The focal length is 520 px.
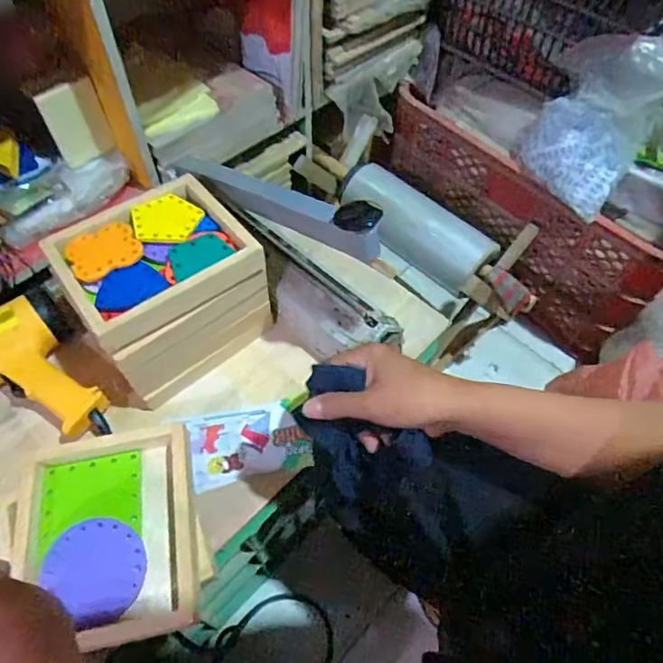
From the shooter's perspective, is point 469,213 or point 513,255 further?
point 469,213

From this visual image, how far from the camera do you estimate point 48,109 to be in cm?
63.3

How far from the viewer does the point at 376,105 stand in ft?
3.198

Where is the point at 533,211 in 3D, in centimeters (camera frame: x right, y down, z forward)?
(34.8, -20.7, 90.4)

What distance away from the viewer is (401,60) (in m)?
0.940

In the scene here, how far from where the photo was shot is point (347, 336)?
602 mm

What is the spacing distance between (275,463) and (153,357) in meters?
0.178

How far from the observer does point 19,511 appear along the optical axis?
1.645 feet

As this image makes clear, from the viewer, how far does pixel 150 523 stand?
50.0 centimetres

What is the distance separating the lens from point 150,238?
56.3cm

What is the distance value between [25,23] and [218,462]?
1.744ft

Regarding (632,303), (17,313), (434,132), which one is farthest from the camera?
(434,132)

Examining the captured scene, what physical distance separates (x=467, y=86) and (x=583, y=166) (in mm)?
301

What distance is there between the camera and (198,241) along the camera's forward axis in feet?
1.859

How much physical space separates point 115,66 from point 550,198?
2.170ft

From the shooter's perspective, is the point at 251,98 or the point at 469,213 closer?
the point at 251,98

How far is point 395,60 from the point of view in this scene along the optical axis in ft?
3.052

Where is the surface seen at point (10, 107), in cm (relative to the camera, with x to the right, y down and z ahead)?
(-40.2, -28.0, 65.6)

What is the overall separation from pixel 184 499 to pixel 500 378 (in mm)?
724

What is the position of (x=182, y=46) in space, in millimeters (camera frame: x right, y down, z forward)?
(-219, -418, 768)

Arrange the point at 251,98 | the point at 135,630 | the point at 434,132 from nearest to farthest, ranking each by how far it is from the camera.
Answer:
the point at 135,630
the point at 251,98
the point at 434,132

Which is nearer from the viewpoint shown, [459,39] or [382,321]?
[382,321]

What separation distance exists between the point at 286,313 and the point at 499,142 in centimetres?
54.0
